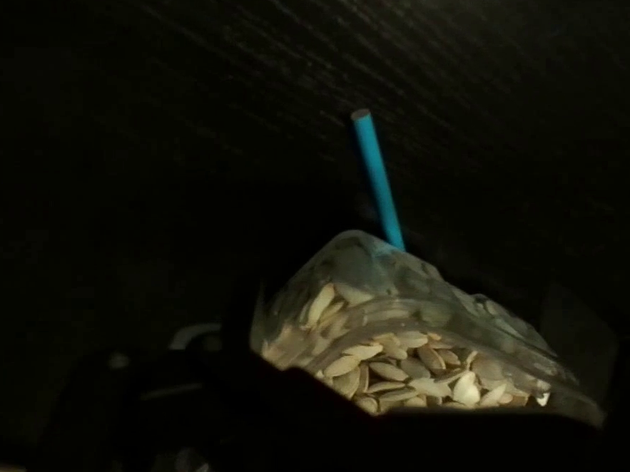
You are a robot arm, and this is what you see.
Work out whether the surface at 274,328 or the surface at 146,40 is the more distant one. the surface at 274,328
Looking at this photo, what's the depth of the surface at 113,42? 0.169 m
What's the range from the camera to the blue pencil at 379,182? 0.215 m
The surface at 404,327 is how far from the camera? 0.210 m
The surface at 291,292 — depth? 0.216 m
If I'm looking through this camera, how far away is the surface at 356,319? 0.206 m
